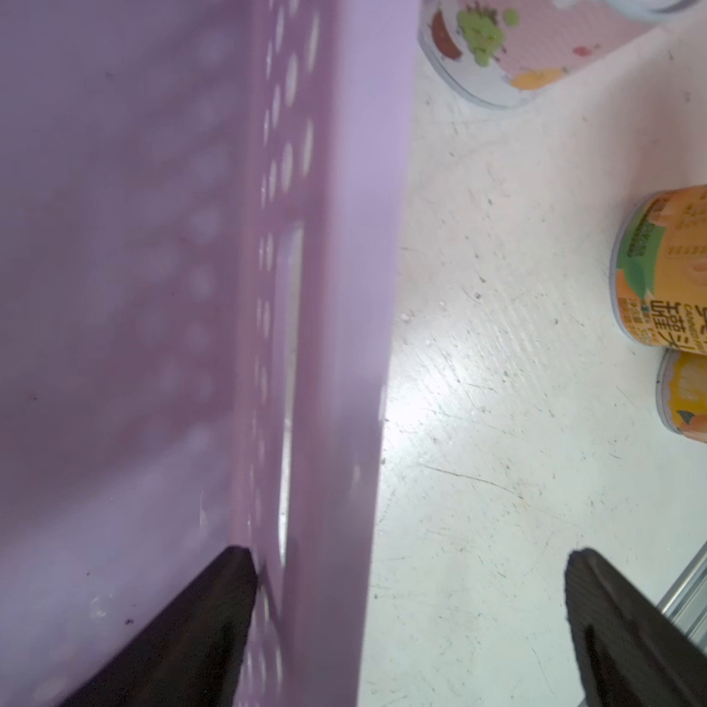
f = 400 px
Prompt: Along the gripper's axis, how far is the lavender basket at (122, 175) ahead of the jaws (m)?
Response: 0.054 m

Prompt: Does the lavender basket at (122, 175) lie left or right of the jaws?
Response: left

